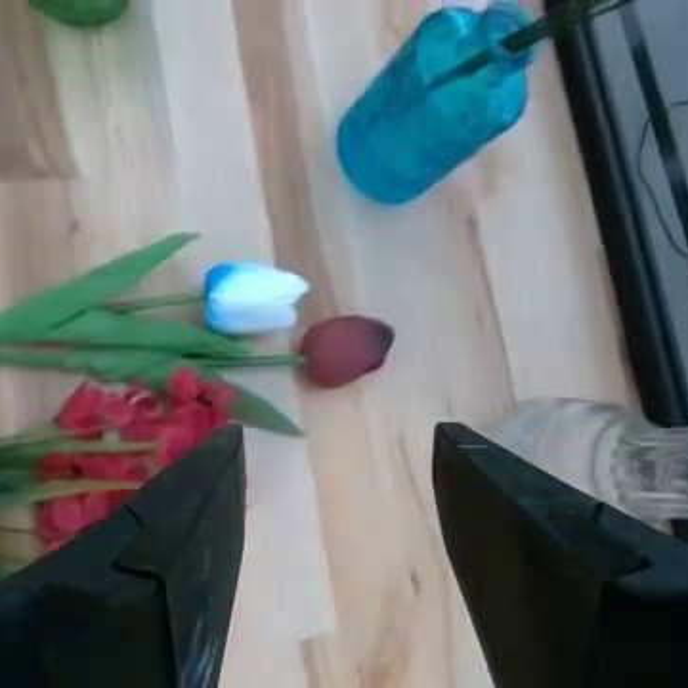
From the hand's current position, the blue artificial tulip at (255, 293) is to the left.
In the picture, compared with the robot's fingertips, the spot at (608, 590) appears lower.
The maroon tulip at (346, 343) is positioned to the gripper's right.
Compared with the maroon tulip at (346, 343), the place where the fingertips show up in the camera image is lower.
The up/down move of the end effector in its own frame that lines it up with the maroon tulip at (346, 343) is 5 cm down.
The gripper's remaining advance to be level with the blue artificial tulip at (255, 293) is 17 cm.
